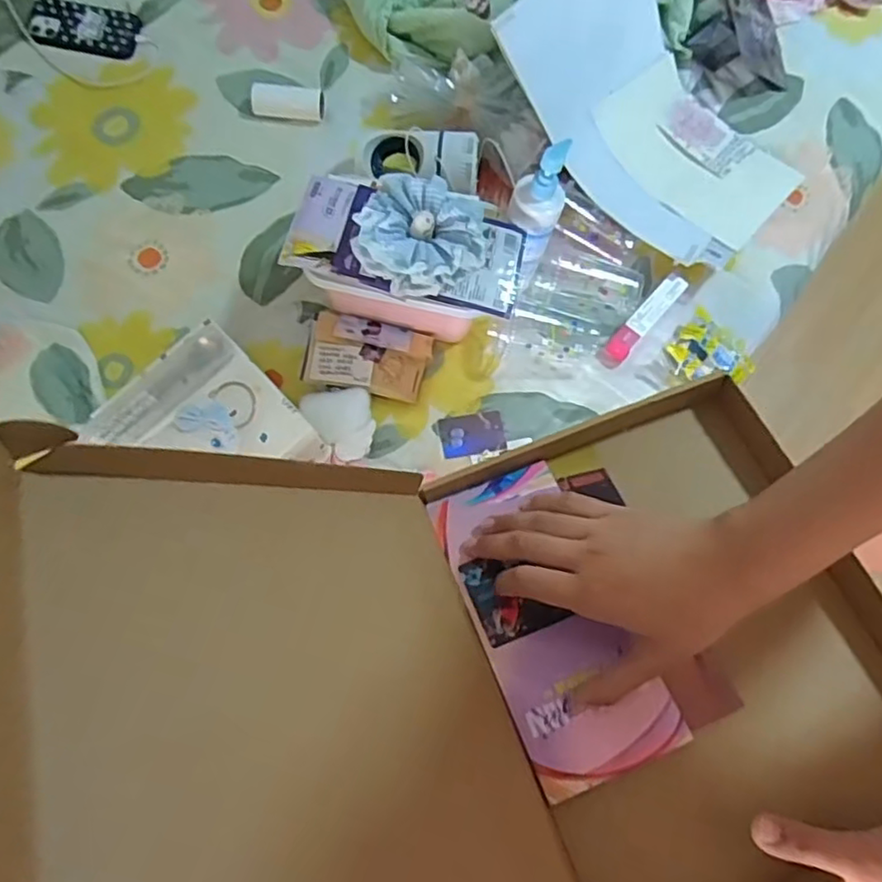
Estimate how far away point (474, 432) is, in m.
0.860
